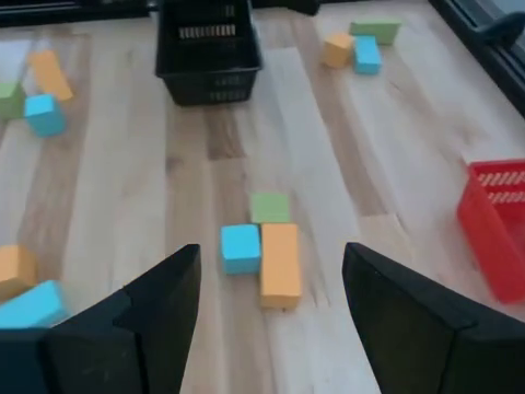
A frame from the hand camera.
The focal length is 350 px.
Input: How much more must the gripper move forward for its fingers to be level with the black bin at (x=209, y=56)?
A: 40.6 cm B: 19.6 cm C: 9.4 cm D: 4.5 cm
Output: A
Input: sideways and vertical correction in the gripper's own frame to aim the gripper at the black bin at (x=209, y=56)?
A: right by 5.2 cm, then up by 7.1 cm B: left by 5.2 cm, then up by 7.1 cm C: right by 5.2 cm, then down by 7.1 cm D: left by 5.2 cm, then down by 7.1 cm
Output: B
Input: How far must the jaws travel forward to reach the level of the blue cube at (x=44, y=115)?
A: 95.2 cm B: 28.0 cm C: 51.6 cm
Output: B
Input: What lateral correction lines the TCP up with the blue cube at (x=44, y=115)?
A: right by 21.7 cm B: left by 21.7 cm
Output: B
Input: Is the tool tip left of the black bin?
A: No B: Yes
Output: A
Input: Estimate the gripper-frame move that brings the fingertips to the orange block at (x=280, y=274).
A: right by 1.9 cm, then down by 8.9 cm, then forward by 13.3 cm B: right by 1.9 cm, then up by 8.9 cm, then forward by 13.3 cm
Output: A
